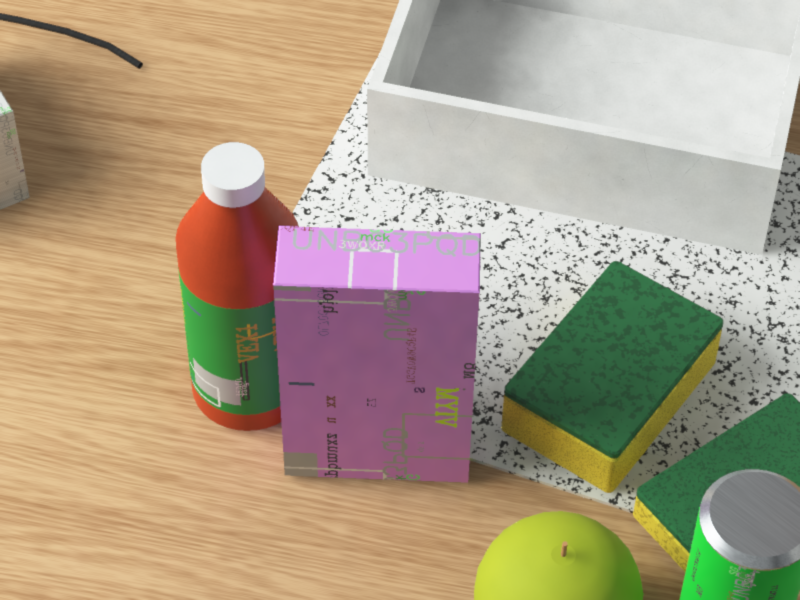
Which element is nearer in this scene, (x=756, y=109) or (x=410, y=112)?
(x=410, y=112)

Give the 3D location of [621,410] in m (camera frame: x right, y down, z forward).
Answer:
(0.114, 0.057, 1.132)

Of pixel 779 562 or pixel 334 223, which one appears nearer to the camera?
pixel 779 562

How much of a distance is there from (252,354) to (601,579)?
21.5cm

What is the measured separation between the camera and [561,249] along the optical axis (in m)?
1.248

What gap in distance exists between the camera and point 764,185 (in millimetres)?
1202

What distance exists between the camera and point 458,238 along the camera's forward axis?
1042 mm

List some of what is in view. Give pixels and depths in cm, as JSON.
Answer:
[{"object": "box", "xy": [376, 351], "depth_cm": 106.2}]

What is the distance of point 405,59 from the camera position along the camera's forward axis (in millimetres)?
1286

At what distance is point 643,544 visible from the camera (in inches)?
44.55

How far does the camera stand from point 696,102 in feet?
4.314

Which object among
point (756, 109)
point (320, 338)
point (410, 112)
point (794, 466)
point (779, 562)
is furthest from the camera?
point (756, 109)

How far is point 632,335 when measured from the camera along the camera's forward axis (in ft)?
3.813

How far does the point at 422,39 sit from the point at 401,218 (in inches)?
5.18

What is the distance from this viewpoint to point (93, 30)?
4.445 ft

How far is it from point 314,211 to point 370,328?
0.228 metres

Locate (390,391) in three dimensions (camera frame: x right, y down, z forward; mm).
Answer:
(-5, 45, 1088)

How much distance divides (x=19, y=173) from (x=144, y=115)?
0.096 metres
